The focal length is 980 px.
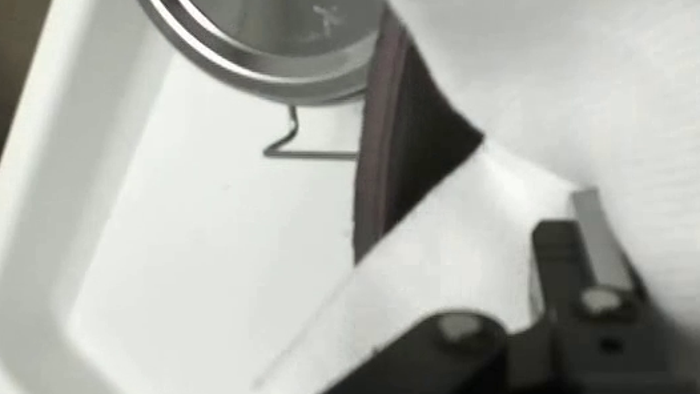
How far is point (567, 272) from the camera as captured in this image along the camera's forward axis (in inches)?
5.28

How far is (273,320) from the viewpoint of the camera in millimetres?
297

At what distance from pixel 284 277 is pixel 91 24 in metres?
0.09

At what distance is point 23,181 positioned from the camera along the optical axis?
12.02 inches

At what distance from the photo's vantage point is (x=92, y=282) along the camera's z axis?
34.1 centimetres

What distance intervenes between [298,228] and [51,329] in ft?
0.37

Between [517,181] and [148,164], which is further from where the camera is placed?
[148,164]

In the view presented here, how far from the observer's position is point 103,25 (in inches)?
10.85

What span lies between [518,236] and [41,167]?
182 mm

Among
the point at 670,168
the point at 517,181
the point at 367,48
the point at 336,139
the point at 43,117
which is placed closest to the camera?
the point at 670,168

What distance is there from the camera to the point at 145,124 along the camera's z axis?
1.004 feet

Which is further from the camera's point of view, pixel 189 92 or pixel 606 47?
pixel 189 92

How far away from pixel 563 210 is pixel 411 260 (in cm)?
3.1

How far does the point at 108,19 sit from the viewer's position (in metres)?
0.28

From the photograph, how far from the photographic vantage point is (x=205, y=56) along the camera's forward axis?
0.751ft

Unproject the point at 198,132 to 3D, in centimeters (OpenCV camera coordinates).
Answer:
(-4.4, -1.9, 29.5)

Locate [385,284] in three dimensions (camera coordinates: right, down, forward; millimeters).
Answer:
(7, 16, 181)
